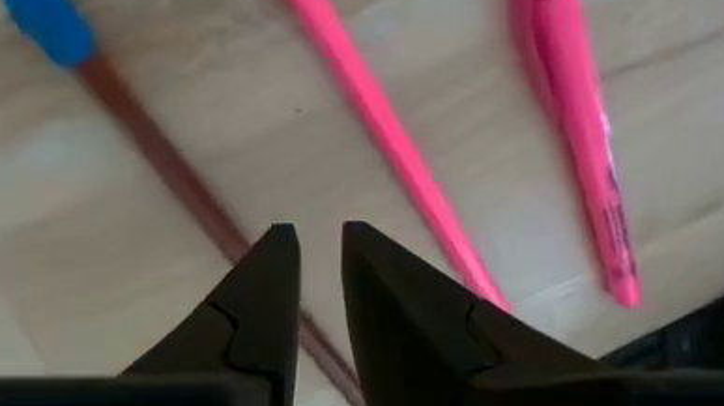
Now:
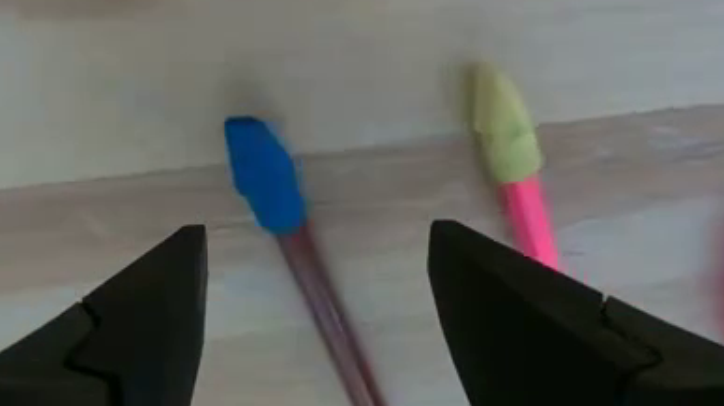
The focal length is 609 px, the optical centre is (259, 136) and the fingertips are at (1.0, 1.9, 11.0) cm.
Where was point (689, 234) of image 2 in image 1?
[465, 0]
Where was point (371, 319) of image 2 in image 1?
[207, 150]
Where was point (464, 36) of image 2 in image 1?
out of view
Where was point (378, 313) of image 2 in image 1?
[211, 142]
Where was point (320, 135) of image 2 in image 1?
out of view
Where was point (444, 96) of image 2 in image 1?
out of view
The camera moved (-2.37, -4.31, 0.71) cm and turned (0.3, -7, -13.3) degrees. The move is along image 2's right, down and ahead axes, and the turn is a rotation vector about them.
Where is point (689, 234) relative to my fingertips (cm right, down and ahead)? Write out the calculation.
In image 1: (465, 0)
Lens distortion: small
With the camera's turn undone = (465, 0) rotated by (-0.3, 7, 13.3) degrees = (579, 59)
Disparity in y = 59 − 234 = -175 px
Pixels from centre = 59 − 136 = -77 px
Depth = (focal length × move down − pixels from centre × move ahead) ÷ disparity = (609 × (-4.31) − (-77) × 0.71) ÷ (-175) = (-2624.79 − (-54.67)) ÷ (-175) = -2570.12 ÷ (-175) = 14.7 cm
Right of the camera = (x − centre x) × depth ÷ focal length = (689 − 259) × 14.7 ÷ 609 = 10.4 cm
Down from the camera = (y − centre y) × depth ÷ focal length = (234 − 136) × 14.7 ÷ 609 = 2.4 cm
Offset = (right, down, depth) − fingertips = (10.4, 2.4, 14.7) − (1.0, 1.9, 11.0) = (9.4, 0.5, 3.7) cm
Would closing now pinch that exact spot? no
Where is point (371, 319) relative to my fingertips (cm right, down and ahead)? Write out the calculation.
In image 1: (207, 150)
Lens distortion: small
With the camera's turn undone = (207, 150) rotated by (-0.3, 7, 13.3) degrees = (279, 149)
Disparity in y = 149 − 319 = -170 px
Pixels from centre = 149 − 136 = 13 px
Depth = (focal length × move down − pixels from centre × move ahead) ÷ disparity = (609 × (-4.31) − 13 × 0.71) ÷ (-170) = (-2624.79 − 9.23) ÷ (-170) = -2634.02 ÷ (-170) = 15.5 cm
Right of the camera = (x − centre x) × depth ÷ focal length = (371 − 259) × 15.5 ÷ 609 = 2.9 cm
Down from the camera = (y − centre y) × depth ÷ focal length = (319 − 136) × 15.5 ÷ 609 = 4.7 cm
Offset = (right, down, depth) − fingertips = (2.9, 4.7, 15.5) − (1.0, 1.9, 11.0) = (1.9, 2.8, 4.5) cm
Would closing now pinch that exact spot? no
